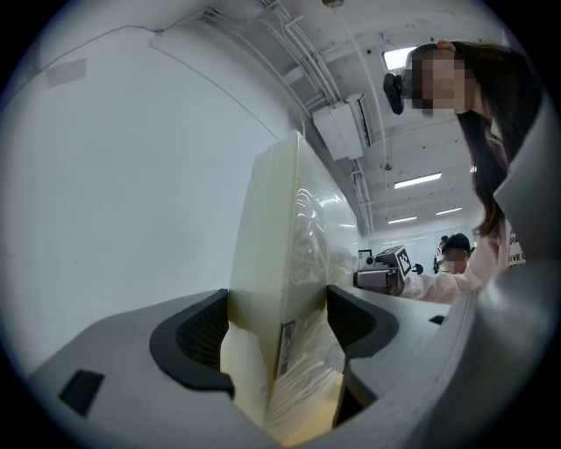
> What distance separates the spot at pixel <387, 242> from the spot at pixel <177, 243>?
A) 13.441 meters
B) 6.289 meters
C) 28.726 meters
B)
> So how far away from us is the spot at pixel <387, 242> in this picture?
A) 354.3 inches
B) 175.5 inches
B)
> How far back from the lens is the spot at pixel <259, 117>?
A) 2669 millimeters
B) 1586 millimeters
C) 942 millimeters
C)
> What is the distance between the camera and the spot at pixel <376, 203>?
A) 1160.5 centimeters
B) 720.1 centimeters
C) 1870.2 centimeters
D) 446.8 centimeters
D)
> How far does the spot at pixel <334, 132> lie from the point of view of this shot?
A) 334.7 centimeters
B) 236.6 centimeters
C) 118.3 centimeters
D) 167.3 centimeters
D)
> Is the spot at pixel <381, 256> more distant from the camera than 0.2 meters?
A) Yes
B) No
A)
